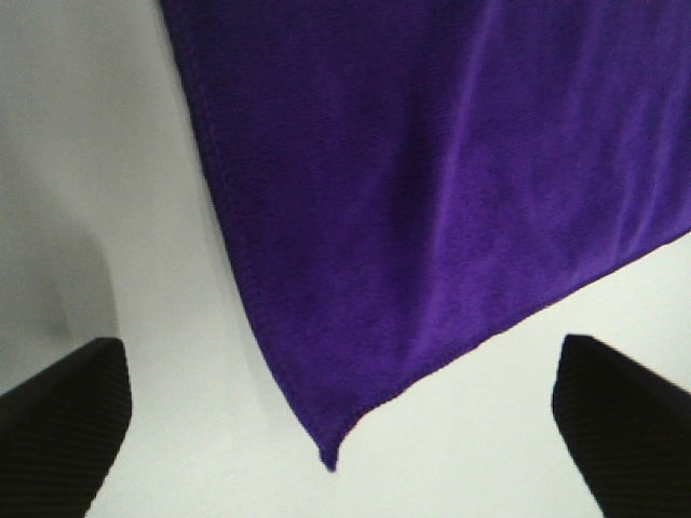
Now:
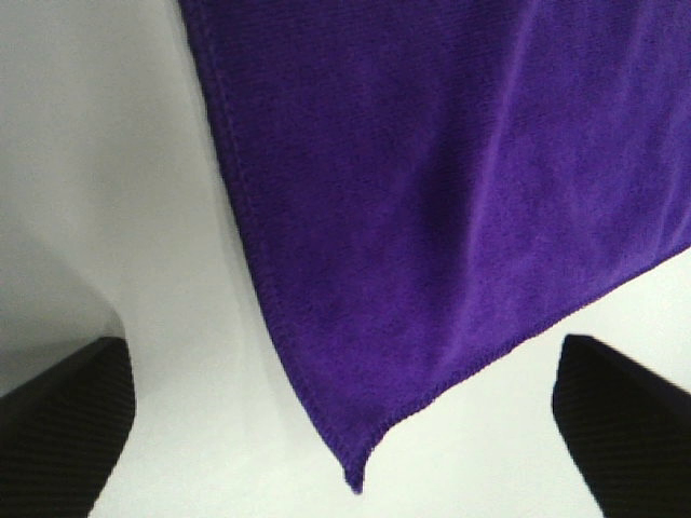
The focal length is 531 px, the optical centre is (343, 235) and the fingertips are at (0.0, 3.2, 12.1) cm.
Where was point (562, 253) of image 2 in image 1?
[523, 255]
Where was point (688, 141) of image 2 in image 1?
[639, 155]
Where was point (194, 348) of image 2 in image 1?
[181, 332]
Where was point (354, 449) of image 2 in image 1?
[328, 431]
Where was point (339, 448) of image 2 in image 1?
[314, 429]
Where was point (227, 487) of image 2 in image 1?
[211, 467]
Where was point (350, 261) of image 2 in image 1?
[323, 256]
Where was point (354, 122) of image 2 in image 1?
[324, 131]
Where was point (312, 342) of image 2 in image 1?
[289, 330]
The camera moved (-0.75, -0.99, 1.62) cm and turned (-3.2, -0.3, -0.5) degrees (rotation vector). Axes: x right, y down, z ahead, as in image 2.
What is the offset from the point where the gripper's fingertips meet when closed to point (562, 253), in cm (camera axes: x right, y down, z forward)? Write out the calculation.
Match in image 1: (523, 255)
Lens distortion: small
Corrected for the turn = (523, 255) rotated by (3.2, 0.3, 0.5) degrees = (526, 227)
Shift in x = 526 - 562 = -36 px
Pixels from centre = 526 - 343 = 183 px
Depth = (focal length × move right - pixels from centre × move ahead) / shift = (531 × (-0.75) - 183 × 1.62) / (-36) = (-398.25 - 296.46) / (-36) = -694.71 / (-36) = 19.3 cm
Right of the camera = (x - centre x) × depth / focal length = (562 - 343) × 19.3 / 531 = 8.0 cm
Down from the camera = (y - centre y) × depth / focal length = (253 - 235) × 19.3 / 531 = 0.7 cm
From the fingertips = (right, down, depth) - fingertips = (8.0, 0.7, 19.3) - (0.0, 3.2, 12.1) = (8.0, -2.5, 7.2) cm
Between the fingers? no
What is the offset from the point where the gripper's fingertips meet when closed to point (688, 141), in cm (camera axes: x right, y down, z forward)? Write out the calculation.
Match in image 1: (639, 155)
Lens distortion: small
Corrected for the turn = (639, 155) rotated by (3.2, 0.3, 0.5) degrees = (646, 127)
Shift in x = 646 - 688 = -42 px
Pixels from centre = 646 - 343 = 303 px
Depth = (focal length × move right - pixels from centre × move ahead) / shift = (531 × (-0.75) - 303 × 1.62) / (-42) = (-398.25 - 490.86) / (-42) = -889.11 / (-42) = 21.2 cm
Right of the camera ≈ 13.6 cm
Down from the camera ≈ -3.7 cm
From the fingertips = (right, down, depth) - fingertips = (13.6, -3.7, 21.2) - (0.0, 3.2, 12.1) = (13.6, -6.9, 9.1) cm
Between the fingers? no
